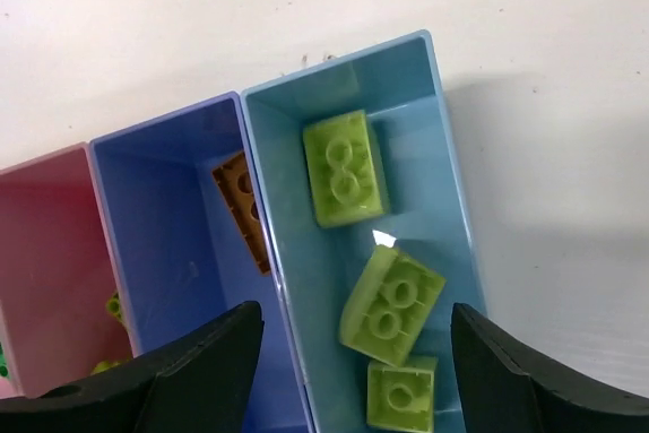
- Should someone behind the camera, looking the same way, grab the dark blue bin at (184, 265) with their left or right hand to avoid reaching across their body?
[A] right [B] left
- B
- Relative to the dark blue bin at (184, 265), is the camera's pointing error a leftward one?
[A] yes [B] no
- B
